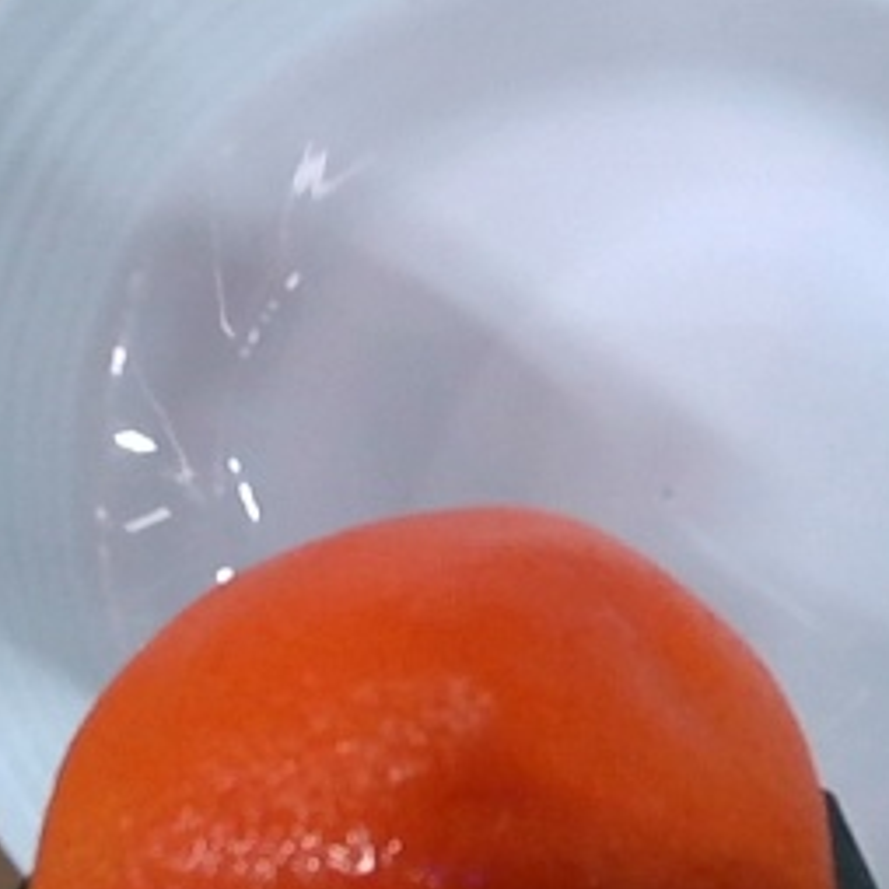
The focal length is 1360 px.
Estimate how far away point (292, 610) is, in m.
0.116
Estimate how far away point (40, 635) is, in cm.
19.7
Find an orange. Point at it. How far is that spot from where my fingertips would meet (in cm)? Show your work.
Where the fingertips would meet: pixel (471, 888), depth: about 16.4 cm
Orange: pixel (432, 869), depth: about 10.3 cm
Ahead = object depth - fingertip depth = 10.3 - 16.4 = -6.1 cm
Right of the fingertips: about 0.1 cm
Down from the fingertips: about -2.5 cm
Straight-line distance = sqrt(ahead^2 + right^2 + down^2) = sqrt((-6.1)^2 + 0.1^2 + (-2.5)^2) = 6.6 cm
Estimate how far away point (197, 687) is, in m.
0.113
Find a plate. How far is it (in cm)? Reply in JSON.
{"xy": [761, 113], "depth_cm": 17.5}
